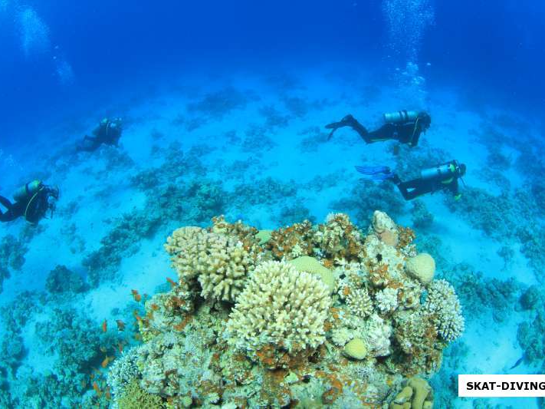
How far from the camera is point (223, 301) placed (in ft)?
17.3

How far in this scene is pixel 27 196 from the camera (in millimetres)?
10636

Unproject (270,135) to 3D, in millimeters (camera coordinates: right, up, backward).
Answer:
(-151, 5035, -22891)

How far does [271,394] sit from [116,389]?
386 cm

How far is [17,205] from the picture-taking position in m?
10.9

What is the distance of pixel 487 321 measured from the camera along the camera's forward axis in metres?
11.1

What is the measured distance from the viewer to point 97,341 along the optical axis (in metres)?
10.2

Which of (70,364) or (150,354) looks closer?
(150,354)

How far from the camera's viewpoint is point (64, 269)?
13054mm

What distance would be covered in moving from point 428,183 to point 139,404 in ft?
35.7

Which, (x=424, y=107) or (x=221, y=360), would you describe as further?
(x=424, y=107)

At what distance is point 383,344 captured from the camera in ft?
17.3

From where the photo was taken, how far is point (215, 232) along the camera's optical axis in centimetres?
591

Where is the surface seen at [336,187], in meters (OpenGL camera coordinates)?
(3.27, 0.87, -16.41)

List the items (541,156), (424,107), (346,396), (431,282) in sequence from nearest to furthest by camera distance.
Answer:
(346,396)
(431,282)
(541,156)
(424,107)

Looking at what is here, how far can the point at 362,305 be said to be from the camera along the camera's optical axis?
5.41 m

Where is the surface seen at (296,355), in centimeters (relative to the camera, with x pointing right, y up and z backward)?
(33, -214, -445)

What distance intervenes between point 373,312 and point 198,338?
119 inches

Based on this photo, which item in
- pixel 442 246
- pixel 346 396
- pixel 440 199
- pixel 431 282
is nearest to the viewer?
pixel 346 396

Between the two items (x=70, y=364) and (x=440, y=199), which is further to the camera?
(x=440, y=199)

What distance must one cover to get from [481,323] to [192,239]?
35.3ft

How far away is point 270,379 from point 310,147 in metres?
17.7

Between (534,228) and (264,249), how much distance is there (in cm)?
1572
